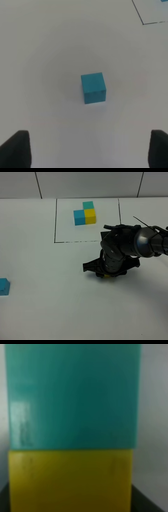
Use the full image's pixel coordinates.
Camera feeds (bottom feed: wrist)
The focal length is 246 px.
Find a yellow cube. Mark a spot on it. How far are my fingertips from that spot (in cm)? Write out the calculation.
Where the fingertips would meet: at (63, 490), depth: about 12.0 cm
Yellow cube: at (70, 487), depth: about 8.8 cm
Forward = object depth - fingertip depth = 8.8 - 12.0 = -3.2 cm
Right of the fingertips: about 0.1 cm
Down from the fingertips: about -0.9 cm
Total distance = sqrt(forward^2 + right^2 + down^2) = sqrt((-3.2)^2 + 0.1^2 + (-0.9)^2) = 3.3 cm
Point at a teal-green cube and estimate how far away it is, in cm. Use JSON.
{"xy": [73, 389], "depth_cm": 8.3}
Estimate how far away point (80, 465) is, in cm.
8.7
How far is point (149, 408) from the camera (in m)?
0.12
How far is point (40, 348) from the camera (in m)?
0.08
